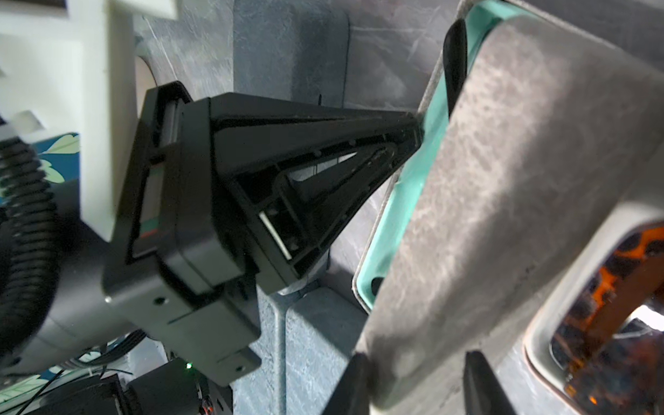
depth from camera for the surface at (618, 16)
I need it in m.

0.099 metres

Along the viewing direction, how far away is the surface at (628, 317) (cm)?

10.2 centimetres

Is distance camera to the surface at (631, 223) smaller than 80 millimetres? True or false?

False

